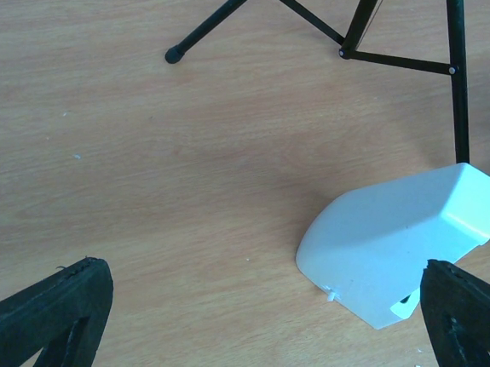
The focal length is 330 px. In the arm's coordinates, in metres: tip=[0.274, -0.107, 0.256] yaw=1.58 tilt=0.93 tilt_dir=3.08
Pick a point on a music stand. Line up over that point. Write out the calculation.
Music stand: pixel (455, 69)
Going straight down, the gripper lands at: (239, 312)
Error right in the image ≈ 0.187 m
Error up in the image ≈ 0.205 m
Image right, in the arm's axes = (cos(yaw), sin(yaw)) = (cos(1.58), sin(1.58)) = (-0.009, 1.000)
Image up, in the arm's axes = (-sin(yaw), cos(yaw)) = (-1.000, -0.009)
Move = error right × image right + error up × image up = 0.187 × (-0.009, 1.000) + 0.205 × (-1.000, -0.009) = (-0.207, 0.185) m
Goal = tip + move = (0.274, -0.107) + (-0.207, 0.185) = (0.067, 0.078) m
Length of the move = √((-0.207)² + 0.185²) = 0.278 m
Lined up to begin with (within 0.02 m)? 0.278 ≥ 0.02, so no
